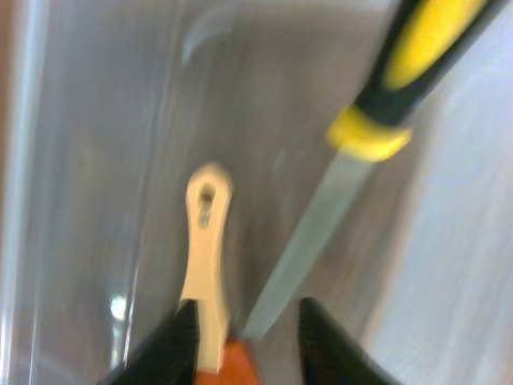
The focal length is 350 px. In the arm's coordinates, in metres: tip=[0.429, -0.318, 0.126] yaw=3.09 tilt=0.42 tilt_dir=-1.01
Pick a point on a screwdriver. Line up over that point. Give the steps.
Screwdriver: at (436, 26)
Where the gripper would land: (300, 225)
Error right in the picture ≈ 0.049 m
Error up in the picture ≈ 0.082 m
Picture right, in the arm's axes = (cos(yaw), sin(yaw)) = (cos(3.09), sin(3.09)) = (-0.999, 0.052)
Picture up, in the arm's axes = (-sin(yaw), cos(yaw)) = (-0.052, -0.999)
Move = error right * picture right + error up * picture up = 0.049 * (-0.999, 0.052) + 0.082 * (-0.052, -0.999) = (-0.053, -0.079) m
Goal = tip + move = (0.429, -0.318) + (-0.053, -0.079) = (0.376, -0.397) m
Distance to move = sqrt((-0.053)^2 + (-0.079)^2) = 0.095 m
Lined up before the move (within 0.02 m)? 0.095 >= 0.02, so no
